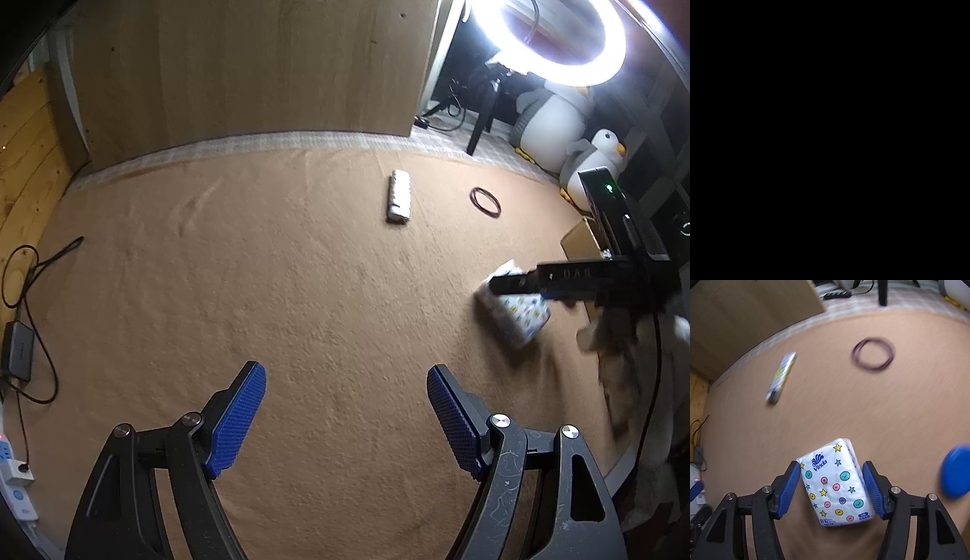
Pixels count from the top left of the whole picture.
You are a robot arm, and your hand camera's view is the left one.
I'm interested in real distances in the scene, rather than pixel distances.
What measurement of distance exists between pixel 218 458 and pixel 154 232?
0.865ft

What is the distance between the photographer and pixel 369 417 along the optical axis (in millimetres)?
183

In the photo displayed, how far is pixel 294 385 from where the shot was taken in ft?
0.612

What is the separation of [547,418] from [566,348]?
92 millimetres

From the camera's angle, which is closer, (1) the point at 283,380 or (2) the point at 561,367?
(1) the point at 283,380

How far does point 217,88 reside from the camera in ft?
0.820

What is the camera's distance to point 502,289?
20.9 cm

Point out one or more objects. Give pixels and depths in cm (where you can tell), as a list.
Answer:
- pack [522,314]: 21.1 cm
- adapter [17,344]
- wooden board [258,64]
- ring light [547,39]

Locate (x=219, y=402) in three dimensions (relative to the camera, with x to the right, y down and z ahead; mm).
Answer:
(-44, 37, 79)

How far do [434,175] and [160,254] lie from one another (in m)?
0.346

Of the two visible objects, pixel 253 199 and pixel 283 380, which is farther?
pixel 253 199

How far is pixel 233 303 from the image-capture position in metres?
0.208

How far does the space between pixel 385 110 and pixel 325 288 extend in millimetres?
300

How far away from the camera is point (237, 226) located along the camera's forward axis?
0.243m

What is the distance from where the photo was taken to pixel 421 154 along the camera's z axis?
34.2 centimetres

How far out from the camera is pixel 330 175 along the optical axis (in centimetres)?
29.2

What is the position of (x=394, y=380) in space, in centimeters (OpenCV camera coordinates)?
(3.7, 6.7, 19.8)
